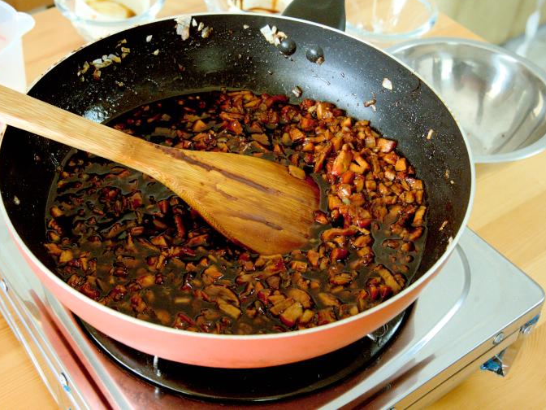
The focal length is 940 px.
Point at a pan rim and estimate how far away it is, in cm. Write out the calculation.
Pixel: (244, 338)
Opposite edges: (7, 227), (469, 214)
Span in the image = √((469 − 7)² + (227 − 214)²) = 462 px
Real span ≈ 24.7 cm
Depth = focal length × real span / span in the image = 940 × 24.7 / 462 = 50.3 cm
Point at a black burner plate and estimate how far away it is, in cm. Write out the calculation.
Pixel: (249, 377)
Opposite edges: (113, 359), (388, 342)
Span in the image = √((388 − 113)² + (359 − 342)²) = 276 px
Real span ≈ 16.6 cm
Depth = focal length × real span / span in the image = 940 × 16.6 / 276 = 56.5 cm
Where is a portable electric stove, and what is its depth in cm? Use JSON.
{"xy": [340, 378], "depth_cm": 56.2}
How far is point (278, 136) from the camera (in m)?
0.706
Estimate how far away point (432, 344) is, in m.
0.586
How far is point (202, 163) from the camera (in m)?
0.619
